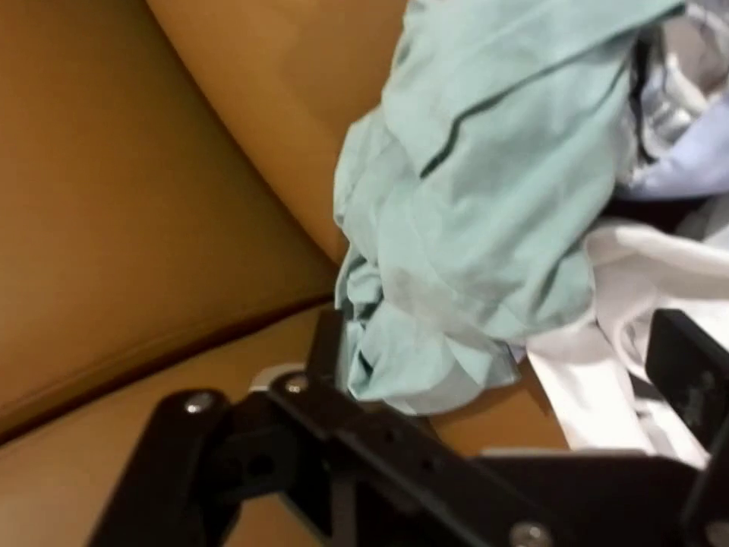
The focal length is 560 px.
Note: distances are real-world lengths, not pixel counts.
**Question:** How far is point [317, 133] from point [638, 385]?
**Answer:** 33.4cm.

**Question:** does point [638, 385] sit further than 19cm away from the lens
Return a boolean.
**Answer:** True

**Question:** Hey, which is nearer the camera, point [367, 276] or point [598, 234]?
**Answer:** Point [598, 234].

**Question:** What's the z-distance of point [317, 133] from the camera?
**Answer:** 48.9cm.

